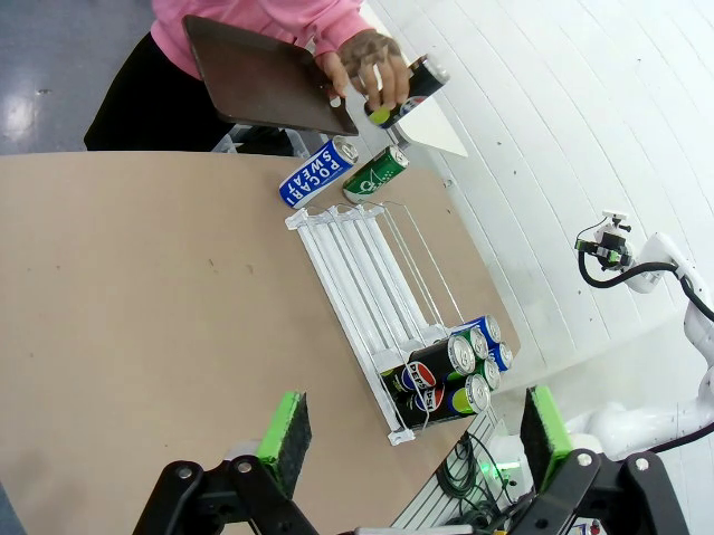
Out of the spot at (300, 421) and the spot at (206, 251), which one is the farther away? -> the spot at (206, 251)
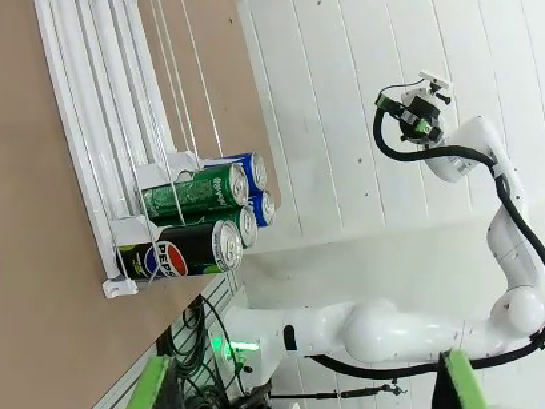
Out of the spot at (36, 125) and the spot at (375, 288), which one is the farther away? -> the spot at (375, 288)
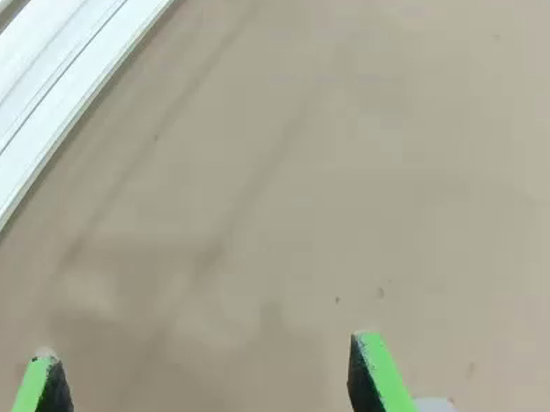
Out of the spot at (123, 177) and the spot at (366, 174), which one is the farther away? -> the spot at (366, 174)
